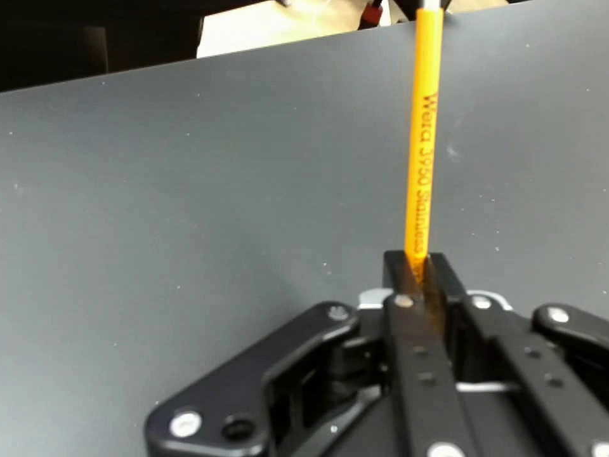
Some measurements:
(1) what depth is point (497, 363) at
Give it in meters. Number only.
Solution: 0.099
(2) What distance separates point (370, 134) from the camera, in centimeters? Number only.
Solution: 28.3
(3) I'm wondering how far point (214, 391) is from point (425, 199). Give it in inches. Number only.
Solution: 3.9
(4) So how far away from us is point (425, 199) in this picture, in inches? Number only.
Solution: 6.3
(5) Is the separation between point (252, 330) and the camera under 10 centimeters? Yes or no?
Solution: No
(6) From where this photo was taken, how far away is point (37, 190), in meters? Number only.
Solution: 0.206
